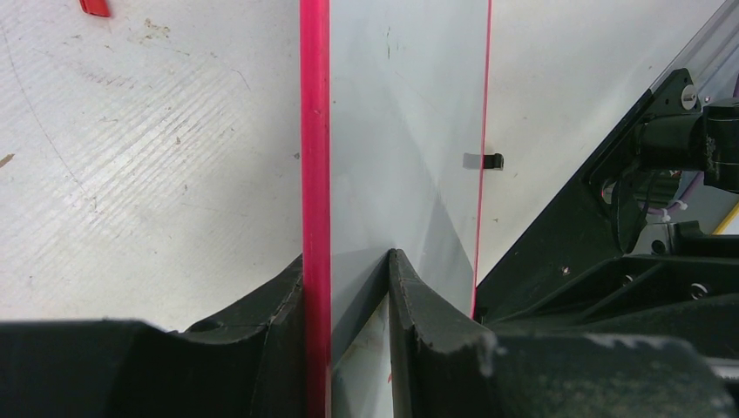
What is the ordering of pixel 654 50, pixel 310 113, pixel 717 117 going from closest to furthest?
pixel 310 113 < pixel 717 117 < pixel 654 50

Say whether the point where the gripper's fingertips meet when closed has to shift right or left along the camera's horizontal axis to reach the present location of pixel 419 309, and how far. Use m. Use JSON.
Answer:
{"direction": "right", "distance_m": 0.017}

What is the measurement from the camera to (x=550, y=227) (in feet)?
1.35

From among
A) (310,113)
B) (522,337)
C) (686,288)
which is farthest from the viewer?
(686,288)

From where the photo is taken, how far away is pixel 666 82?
442 mm

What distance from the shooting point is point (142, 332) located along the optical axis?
0.04 metres

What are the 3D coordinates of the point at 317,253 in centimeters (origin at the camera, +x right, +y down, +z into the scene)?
(-1.3, 1.1, 10.2)

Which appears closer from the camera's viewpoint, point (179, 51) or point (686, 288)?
point (686, 288)

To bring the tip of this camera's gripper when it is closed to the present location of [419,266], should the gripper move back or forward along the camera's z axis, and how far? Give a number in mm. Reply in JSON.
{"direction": "forward", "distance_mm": 30}

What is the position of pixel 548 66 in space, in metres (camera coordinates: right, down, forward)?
(0.184, -0.149, 0.379)

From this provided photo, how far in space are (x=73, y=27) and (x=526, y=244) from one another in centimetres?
42.4

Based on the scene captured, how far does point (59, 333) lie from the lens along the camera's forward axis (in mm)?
33

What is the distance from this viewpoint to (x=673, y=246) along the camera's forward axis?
0.520ft

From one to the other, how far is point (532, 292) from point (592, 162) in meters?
0.16

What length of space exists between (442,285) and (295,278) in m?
0.13

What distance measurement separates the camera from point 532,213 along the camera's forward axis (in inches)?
15.81

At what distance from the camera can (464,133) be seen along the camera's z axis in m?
0.24

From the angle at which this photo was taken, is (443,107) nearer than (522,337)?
No

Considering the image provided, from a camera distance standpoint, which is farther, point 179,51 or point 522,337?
point 179,51

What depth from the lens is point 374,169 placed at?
128 millimetres

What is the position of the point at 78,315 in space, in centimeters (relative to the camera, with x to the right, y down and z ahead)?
(-20.4, 7.2, 26.3)

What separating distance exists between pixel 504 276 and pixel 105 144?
372mm

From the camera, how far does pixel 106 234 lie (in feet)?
0.86

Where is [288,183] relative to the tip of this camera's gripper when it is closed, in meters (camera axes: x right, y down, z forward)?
(-0.058, -0.041, 0.153)

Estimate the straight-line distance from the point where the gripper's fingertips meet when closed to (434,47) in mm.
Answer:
104

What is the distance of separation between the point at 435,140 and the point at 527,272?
28.1 centimetres

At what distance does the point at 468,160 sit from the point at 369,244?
0.15 meters
